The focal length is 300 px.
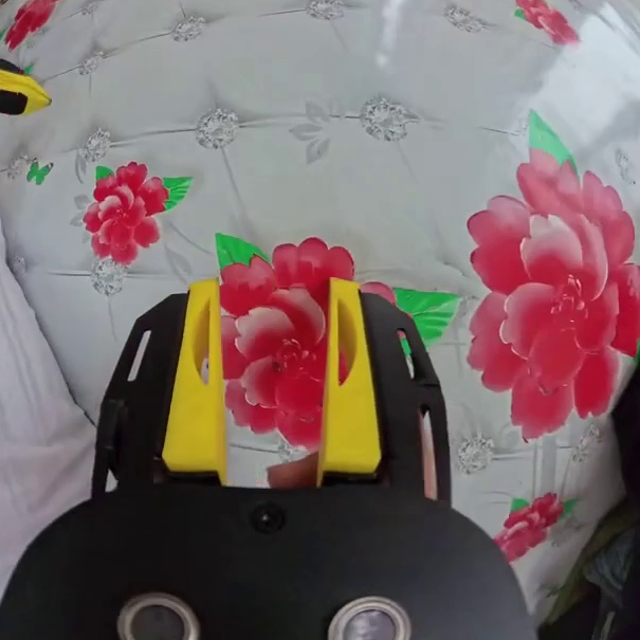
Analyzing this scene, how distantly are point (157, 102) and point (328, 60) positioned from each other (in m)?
0.161

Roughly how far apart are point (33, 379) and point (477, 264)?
0.393 meters

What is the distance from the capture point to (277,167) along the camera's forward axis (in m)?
0.203

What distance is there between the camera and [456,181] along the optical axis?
0.656 feet

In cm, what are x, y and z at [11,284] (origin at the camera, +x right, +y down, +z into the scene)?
(-32.3, -2.9, 19.9)

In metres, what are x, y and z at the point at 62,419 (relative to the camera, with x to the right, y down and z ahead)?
(-0.241, 0.107, 0.209)

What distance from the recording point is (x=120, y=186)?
0.208 metres

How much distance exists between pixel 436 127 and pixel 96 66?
0.365m

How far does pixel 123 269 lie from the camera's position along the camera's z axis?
216 mm

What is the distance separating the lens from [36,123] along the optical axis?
0.196 metres

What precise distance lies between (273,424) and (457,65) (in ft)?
1.107

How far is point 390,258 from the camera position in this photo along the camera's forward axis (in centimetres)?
20.7

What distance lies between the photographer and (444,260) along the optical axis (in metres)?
0.206

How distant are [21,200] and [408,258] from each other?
41.7cm

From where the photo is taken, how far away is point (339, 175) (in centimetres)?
20.2

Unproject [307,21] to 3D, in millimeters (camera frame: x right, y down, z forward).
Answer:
(6, -265, 185)

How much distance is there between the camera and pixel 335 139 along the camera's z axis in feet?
0.653

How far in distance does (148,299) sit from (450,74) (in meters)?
0.324
